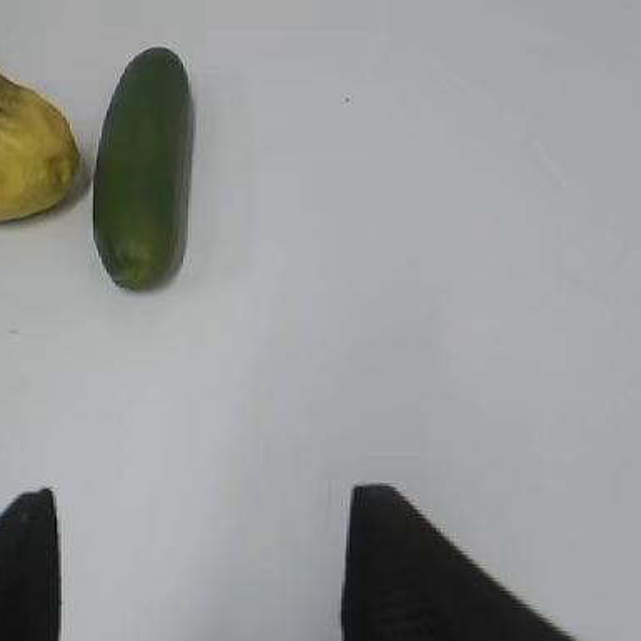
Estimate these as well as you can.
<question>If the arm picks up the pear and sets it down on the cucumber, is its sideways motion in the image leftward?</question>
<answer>No</answer>
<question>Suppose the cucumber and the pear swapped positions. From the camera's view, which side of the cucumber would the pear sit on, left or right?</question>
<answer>Right</answer>
